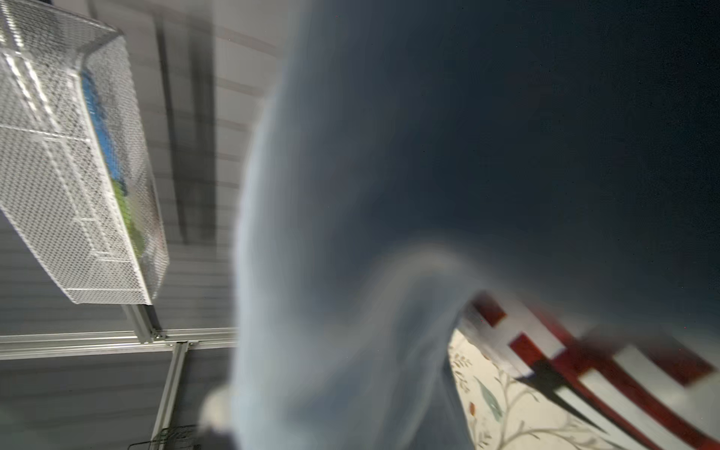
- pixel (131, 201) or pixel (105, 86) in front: Pixel (105, 86)
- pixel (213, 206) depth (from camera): 48.3 centimetres
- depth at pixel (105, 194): 27.8 centimetres
